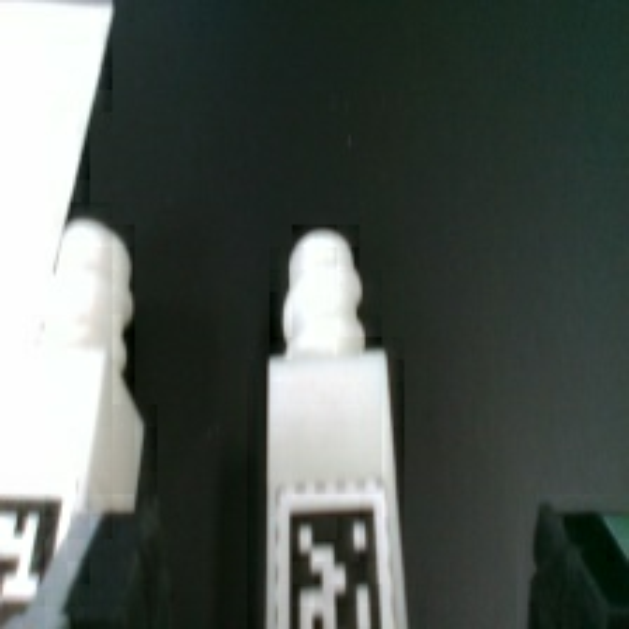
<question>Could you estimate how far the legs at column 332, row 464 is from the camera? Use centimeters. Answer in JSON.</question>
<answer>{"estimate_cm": 10.4}</answer>
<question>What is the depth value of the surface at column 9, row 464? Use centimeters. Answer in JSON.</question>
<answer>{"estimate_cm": 10.4}</answer>
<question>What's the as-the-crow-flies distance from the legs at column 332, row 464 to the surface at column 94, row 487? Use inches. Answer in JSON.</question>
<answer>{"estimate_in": 2.3}</answer>
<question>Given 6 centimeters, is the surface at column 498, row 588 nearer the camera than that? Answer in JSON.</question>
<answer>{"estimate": false}</answer>
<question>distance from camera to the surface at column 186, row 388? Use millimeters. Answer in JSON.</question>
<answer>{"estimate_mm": 142}</answer>
